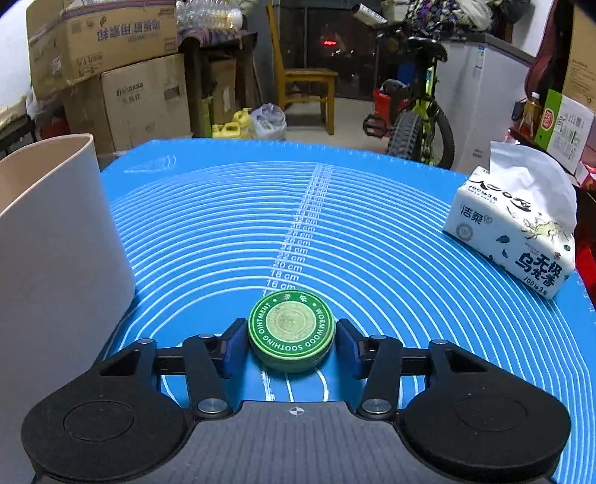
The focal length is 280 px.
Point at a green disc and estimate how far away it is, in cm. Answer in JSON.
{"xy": [290, 325], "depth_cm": 13.5}
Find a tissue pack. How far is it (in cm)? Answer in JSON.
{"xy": [499, 224], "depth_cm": 19.3}
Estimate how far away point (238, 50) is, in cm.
114.9
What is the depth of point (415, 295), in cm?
19.0
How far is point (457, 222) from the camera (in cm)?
22.6
